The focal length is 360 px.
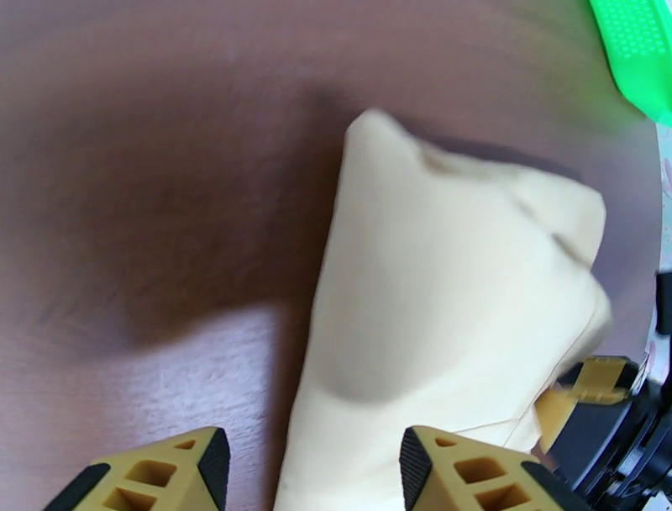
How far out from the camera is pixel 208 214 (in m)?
0.116

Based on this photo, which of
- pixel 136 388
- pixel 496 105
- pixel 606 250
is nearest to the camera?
pixel 136 388

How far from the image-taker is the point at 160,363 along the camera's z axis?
118 millimetres

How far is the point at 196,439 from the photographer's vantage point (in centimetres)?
7.6

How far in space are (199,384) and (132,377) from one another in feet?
0.089

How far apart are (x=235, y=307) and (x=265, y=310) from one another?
11 mm

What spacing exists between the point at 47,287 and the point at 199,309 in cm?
6.1

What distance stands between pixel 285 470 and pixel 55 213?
0.146m

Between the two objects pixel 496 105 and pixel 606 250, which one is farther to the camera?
pixel 606 250

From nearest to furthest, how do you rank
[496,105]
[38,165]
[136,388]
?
[38,165]
[136,388]
[496,105]

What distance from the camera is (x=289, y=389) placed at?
0.139 metres

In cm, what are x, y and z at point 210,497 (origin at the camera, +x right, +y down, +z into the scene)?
(-2.6, 5.5, 6.6)

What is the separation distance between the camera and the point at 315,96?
0.121 meters

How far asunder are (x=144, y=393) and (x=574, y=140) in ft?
0.947

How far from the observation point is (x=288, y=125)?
0.120 meters

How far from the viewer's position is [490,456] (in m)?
0.063

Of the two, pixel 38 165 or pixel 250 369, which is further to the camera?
pixel 250 369

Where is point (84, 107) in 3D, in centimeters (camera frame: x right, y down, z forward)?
(-8.3, -5.5, 9.2)

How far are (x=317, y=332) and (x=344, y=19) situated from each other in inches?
5.04

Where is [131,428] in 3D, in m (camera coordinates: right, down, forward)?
(-0.078, 0.067, 0.117)

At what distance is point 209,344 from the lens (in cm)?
12.4

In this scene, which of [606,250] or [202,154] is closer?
[202,154]

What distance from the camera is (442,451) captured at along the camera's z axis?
68 mm
